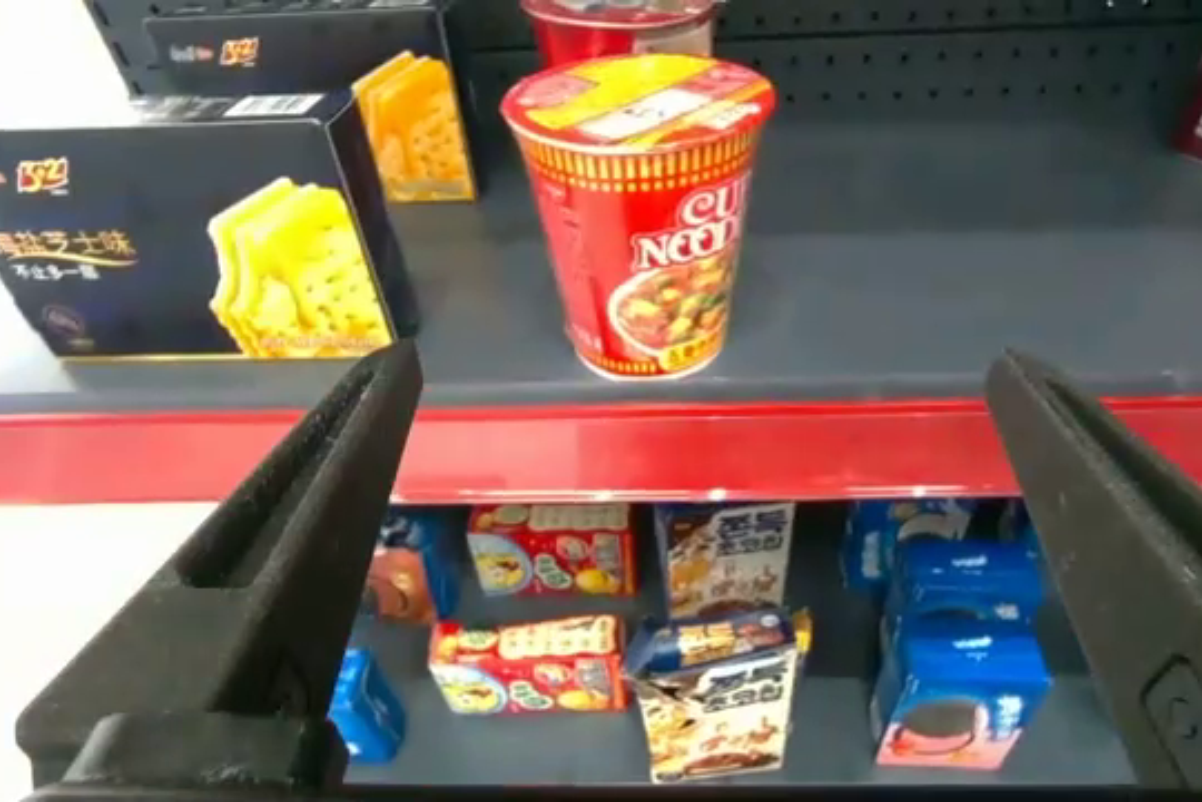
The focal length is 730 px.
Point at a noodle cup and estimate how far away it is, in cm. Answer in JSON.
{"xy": [644, 212], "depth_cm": 22.5}
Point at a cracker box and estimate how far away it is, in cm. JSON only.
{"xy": [179, 223], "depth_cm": 25.8}
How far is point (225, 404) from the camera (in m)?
0.269
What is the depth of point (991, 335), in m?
0.285
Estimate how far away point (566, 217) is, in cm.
23.5
